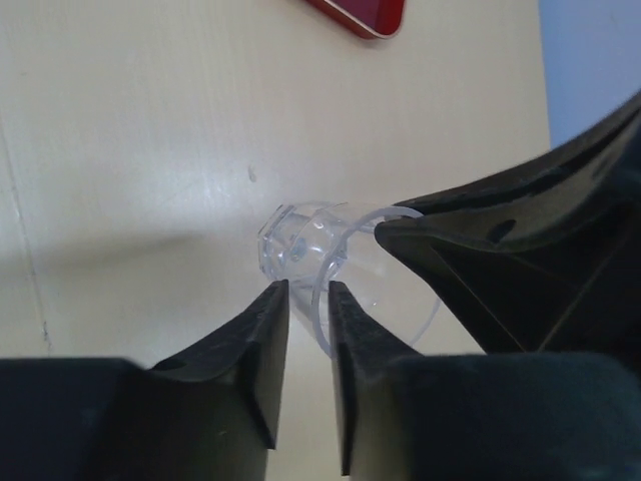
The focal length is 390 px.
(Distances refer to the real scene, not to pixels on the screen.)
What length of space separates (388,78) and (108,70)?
0.769 feet

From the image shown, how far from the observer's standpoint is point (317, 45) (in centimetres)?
31.7

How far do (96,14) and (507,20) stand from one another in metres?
0.46

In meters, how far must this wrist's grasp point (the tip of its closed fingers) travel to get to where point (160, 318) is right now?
0.14

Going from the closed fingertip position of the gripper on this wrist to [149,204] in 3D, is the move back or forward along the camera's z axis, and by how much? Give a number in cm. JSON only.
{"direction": "forward", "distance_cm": 9.6}

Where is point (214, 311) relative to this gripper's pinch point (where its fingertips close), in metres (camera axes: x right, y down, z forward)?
(-0.069, 0.028, 0.120)

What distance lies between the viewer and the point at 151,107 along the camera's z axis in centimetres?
24.6

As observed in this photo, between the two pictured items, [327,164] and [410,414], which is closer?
[410,414]

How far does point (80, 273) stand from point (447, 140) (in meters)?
0.35

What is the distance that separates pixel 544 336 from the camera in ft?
0.36

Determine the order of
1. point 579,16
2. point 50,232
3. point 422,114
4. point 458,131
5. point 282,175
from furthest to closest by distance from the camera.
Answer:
point 579,16, point 458,131, point 422,114, point 282,175, point 50,232

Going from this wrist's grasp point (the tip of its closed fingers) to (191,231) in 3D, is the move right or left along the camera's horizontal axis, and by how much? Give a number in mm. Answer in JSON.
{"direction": "left", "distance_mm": 82}

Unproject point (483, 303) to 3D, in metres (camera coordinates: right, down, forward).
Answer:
(0.051, 0.018, 0.125)

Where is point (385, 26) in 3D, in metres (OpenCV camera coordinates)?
(0.055, -0.196, 0.347)

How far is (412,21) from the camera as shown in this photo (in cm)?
38.0

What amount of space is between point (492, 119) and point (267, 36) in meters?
0.29

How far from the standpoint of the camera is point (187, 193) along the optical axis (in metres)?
0.26

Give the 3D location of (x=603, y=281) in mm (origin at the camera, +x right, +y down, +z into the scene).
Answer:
(56, 7, 77)

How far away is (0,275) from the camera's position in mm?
204

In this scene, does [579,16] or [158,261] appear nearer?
[158,261]

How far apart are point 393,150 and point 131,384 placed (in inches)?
14.03

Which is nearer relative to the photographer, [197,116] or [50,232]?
[50,232]

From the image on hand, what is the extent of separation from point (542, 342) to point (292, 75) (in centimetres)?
26.6

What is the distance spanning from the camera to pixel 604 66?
494 mm

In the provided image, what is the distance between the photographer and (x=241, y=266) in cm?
28.1

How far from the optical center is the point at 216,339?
0.09m

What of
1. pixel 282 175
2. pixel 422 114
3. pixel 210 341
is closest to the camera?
pixel 210 341
